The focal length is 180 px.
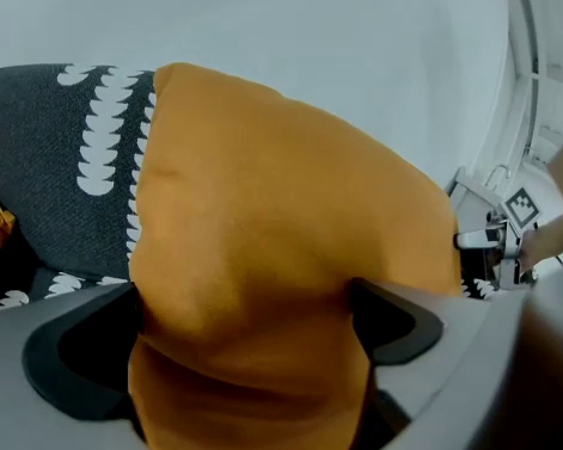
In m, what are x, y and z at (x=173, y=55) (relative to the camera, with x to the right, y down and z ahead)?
(-0.146, -0.237, 0.159)

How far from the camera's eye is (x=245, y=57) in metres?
0.197

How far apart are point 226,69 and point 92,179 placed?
0.235m

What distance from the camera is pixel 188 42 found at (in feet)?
0.507

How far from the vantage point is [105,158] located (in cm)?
13.1

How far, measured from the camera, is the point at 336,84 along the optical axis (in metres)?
0.267

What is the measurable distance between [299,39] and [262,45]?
0.065 m

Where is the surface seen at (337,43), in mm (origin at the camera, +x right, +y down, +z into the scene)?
(111, -312, 221)

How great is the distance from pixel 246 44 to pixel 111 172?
0.257 m

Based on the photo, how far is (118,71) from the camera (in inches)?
4.73

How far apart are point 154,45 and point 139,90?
0.326 feet

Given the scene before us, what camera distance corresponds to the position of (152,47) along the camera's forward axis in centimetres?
13.8

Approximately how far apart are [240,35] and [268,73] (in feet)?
0.240

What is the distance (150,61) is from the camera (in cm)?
15.0

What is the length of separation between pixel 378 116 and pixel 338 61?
0.142 m

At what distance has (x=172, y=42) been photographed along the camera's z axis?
0.478 feet

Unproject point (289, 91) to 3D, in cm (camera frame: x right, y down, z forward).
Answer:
(1.9, -21.7, 24.8)

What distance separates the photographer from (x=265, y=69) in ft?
0.716
